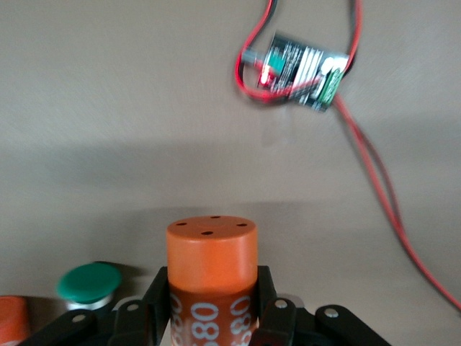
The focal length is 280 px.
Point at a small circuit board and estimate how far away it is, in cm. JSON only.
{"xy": [305, 68], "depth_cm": 17.4}
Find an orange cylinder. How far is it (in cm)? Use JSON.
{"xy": [212, 249], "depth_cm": 12.0}
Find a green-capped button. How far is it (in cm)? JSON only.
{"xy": [91, 281], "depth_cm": 19.3}
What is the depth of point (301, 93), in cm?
17.8
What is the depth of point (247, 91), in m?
0.179
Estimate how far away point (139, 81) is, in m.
0.188
